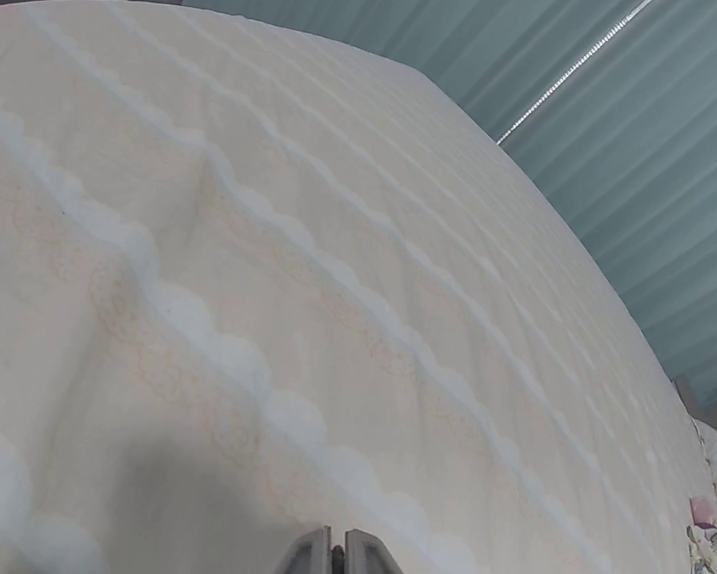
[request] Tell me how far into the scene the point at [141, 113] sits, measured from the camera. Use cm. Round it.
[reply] 17
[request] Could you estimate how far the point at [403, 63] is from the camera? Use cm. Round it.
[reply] 132
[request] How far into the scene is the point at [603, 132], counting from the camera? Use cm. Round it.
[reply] 110
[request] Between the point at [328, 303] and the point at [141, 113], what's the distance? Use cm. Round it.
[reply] 15
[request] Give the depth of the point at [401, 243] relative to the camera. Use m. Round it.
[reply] 0.24
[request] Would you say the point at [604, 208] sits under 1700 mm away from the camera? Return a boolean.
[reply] True
